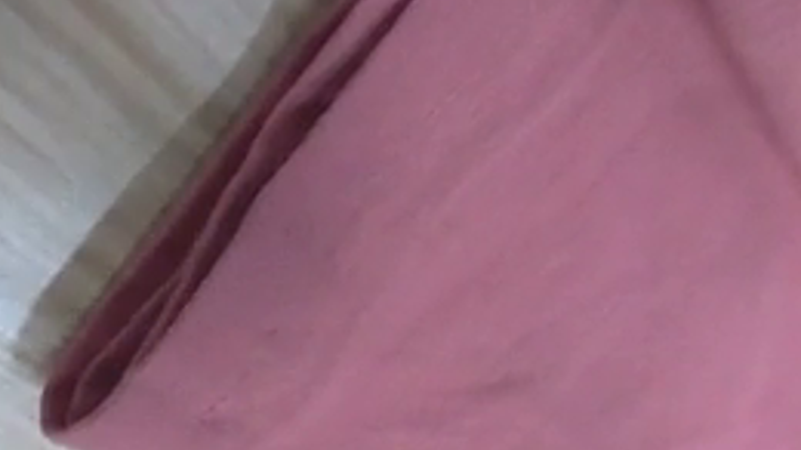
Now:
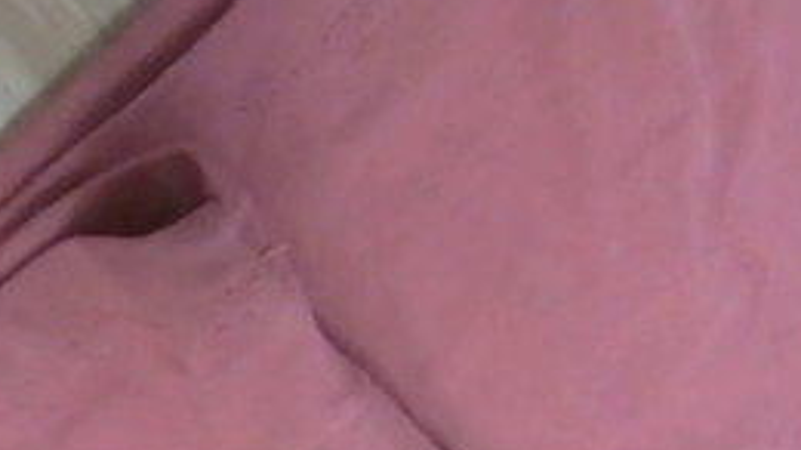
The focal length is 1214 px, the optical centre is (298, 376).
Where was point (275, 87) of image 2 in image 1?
out of view
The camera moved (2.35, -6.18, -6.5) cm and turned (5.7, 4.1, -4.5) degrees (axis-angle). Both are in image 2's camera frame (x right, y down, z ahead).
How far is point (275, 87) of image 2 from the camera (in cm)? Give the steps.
In image 1: out of view, so can't triangulate
Estimated depth: about 19.5 cm
